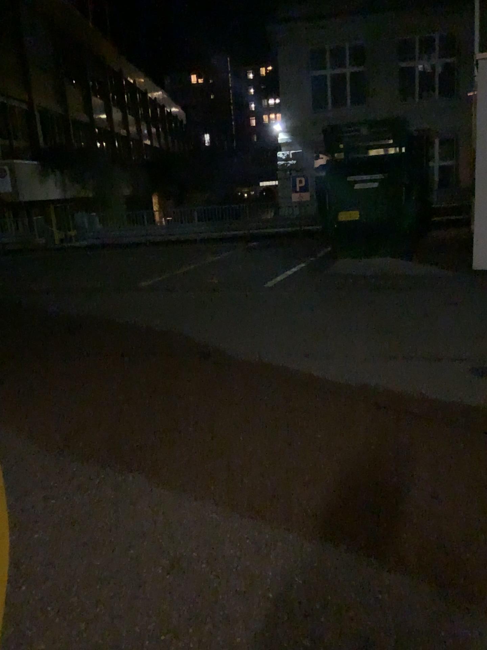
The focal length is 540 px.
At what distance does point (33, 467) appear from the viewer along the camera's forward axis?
10.5 feet

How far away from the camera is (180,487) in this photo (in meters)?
2.90

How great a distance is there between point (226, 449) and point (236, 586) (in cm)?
122

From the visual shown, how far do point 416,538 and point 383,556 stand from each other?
200 mm

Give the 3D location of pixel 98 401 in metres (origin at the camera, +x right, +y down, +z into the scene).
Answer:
(-1.13, 0.65, 4.25)

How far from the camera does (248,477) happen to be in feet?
9.72

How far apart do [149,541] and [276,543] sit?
574 mm

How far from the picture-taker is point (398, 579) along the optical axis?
2100 millimetres

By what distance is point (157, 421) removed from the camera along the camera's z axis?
379 centimetres

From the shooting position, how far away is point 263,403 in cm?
403

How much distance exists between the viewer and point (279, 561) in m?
2.26

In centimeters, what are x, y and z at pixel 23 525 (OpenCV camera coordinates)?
(-106, 100, 261)

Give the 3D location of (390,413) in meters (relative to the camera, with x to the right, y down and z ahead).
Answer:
(1.02, 0.66, 3.74)

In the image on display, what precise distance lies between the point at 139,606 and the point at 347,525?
38.3 inches

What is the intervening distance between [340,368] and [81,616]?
10.5 ft

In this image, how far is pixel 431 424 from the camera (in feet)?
11.6

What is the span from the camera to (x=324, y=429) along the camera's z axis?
355 cm
